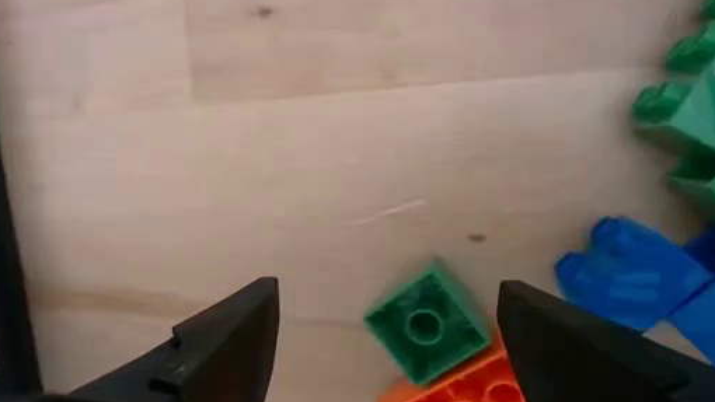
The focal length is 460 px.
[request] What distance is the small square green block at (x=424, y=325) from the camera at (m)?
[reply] 0.159 m.
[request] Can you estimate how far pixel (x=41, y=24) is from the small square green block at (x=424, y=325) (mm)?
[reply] 219 mm.
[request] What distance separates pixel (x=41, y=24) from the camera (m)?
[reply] 0.210 m.
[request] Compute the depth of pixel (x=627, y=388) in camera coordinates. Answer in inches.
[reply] 2.5 in.
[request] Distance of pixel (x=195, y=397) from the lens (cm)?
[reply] 6.1 cm.
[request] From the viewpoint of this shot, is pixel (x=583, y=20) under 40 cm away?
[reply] Yes.
